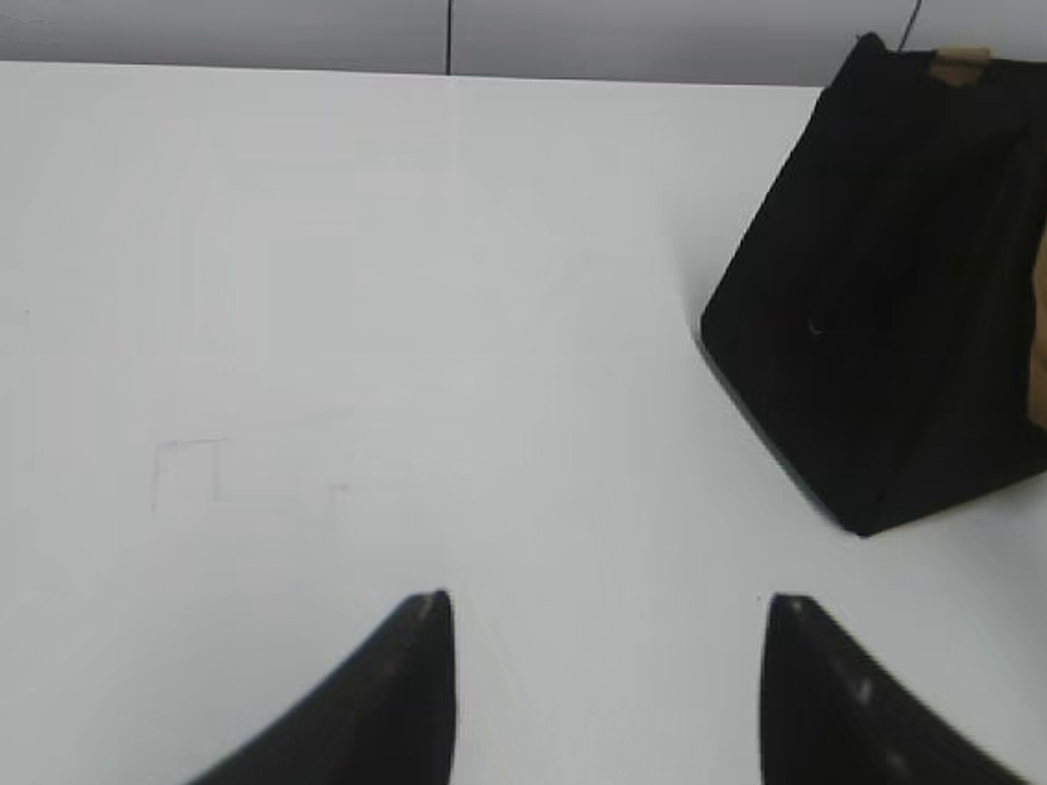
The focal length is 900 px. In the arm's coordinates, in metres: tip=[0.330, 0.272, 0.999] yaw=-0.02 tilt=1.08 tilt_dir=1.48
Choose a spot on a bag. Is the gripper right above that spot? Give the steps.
Bag: at (924, 277)
Spot straight below the gripper: below the image
Error right in the image ≈ 0.141 m
Error up in the image ≈ 0.227 m
Image right, in the arm's axes = (cos(yaw), sin(yaw)) = (cos(-0.02), sin(-0.02)) = (1.000, -0.020)
Image up, in the arm's axes = (-sin(yaw), cos(yaw)) = (0.020, 1.000)
Move = error right * image right + error up * image up = 0.141 * (1.000, -0.020) + 0.227 * (0.020, 1.000) = (0.146, 0.224) m
Goal = tip + move = (0.330, 0.272) + (0.146, 0.224) = (0.476, 0.496) m
Length of the move = sqrt(0.146^2 + 0.224^2) = 0.267 m
Lined up (within 0.02 m)? 0.267 >= 0.02, so no
